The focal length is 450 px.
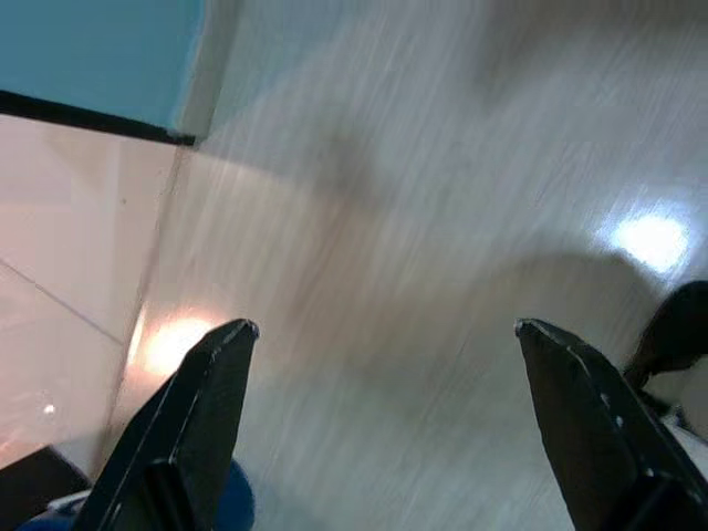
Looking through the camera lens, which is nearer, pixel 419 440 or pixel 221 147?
pixel 419 440

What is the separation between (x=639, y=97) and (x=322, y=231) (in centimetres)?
44.5

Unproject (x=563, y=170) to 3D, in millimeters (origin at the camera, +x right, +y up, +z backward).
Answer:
(256, 116, -563)

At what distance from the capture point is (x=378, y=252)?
0.665 metres

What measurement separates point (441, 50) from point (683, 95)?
29.0 centimetres

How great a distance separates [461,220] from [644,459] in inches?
22.17

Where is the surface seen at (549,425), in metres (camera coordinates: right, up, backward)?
(0.042, -0.035, -0.099)

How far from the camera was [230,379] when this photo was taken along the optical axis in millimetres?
94

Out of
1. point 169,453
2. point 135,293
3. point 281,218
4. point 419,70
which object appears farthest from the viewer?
point 135,293

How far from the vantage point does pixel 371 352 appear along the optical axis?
0.680 meters

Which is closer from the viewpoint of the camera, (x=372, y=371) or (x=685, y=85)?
(x=685, y=85)

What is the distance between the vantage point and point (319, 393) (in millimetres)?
718

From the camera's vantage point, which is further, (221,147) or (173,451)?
(221,147)

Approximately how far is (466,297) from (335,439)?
12.15 inches

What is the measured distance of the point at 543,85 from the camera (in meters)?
0.565

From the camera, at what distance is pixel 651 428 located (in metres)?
0.072

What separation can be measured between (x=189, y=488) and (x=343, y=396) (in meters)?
0.652

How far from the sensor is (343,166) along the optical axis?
677 mm

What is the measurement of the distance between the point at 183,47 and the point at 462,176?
1.399 feet

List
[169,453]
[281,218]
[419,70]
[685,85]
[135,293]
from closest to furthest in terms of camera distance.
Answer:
[169,453], [685,85], [419,70], [281,218], [135,293]

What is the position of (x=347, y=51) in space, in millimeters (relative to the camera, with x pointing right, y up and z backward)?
(-15, 313, -665)

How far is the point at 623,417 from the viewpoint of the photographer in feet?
0.240

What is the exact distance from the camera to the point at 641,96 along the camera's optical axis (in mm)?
525
